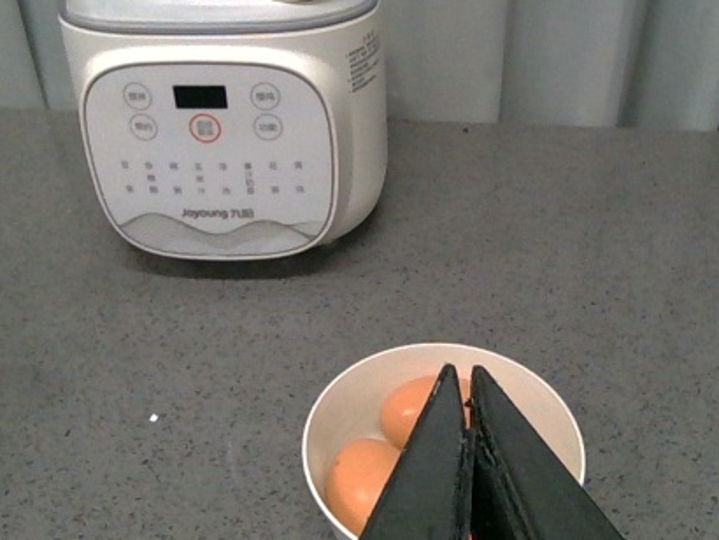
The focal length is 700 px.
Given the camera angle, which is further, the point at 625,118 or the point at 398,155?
the point at 625,118

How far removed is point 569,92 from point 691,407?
0.391 metres

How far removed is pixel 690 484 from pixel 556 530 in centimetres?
30.6

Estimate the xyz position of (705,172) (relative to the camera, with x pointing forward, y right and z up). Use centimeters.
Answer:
(59.2, 30.3, 8.5)

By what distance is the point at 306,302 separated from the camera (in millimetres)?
456

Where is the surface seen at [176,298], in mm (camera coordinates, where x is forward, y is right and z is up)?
(463, -119, -18)

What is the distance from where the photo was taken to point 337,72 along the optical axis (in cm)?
40.0

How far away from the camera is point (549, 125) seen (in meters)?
0.690

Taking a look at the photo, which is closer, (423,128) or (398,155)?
(398,155)

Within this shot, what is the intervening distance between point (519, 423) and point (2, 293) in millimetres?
464

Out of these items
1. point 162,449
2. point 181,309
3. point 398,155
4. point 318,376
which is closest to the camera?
point 162,449

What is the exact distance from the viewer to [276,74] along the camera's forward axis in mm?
381

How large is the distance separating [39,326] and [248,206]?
151mm

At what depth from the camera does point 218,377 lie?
1.320 ft

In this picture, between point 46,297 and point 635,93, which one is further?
point 635,93

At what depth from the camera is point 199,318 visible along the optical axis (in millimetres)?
445

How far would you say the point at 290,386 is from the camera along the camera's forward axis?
394 millimetres

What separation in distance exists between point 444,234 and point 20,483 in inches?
12.32

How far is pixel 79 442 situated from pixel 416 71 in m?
0.454

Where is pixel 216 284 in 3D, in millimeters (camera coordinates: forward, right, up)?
(474, -95, -9)

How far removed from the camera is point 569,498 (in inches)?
2.92

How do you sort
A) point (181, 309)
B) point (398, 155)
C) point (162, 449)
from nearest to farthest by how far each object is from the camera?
point (162, 449) → point (181, 309) → point (398, 155)

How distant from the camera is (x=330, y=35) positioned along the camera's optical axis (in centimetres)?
38.7
